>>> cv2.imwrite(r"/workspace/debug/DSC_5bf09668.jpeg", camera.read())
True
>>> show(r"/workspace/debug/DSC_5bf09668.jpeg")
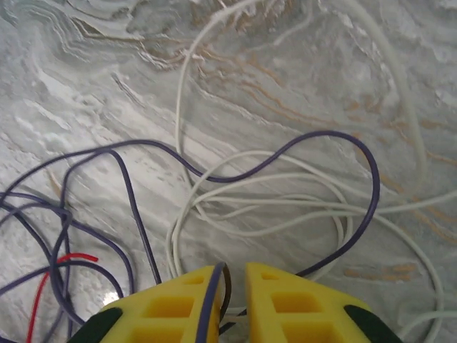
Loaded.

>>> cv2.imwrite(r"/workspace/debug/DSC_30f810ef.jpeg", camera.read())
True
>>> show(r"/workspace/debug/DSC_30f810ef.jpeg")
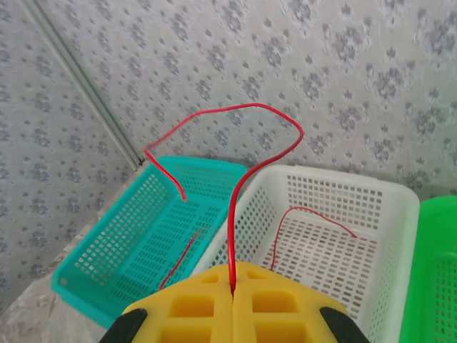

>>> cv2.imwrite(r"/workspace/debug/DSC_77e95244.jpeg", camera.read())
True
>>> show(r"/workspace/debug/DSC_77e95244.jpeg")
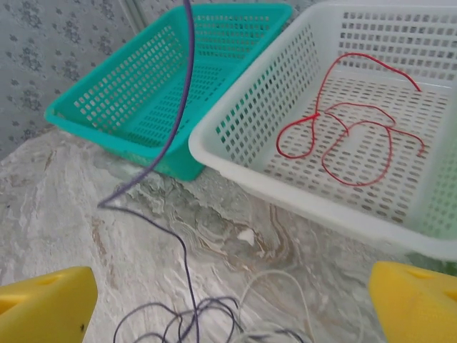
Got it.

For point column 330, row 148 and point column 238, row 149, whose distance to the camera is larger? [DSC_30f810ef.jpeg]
point column 238, row 149
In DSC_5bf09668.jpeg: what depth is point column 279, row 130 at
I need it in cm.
11.0 centimetres
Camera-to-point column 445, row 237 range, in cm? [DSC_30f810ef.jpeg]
41.6 centimetres
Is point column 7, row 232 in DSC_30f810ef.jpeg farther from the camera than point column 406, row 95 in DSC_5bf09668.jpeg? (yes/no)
yes
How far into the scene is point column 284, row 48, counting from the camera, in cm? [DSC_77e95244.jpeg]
37.8 centimetres
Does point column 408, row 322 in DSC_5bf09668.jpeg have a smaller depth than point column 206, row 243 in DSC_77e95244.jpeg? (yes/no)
yes
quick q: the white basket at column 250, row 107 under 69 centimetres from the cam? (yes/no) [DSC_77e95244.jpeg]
yes
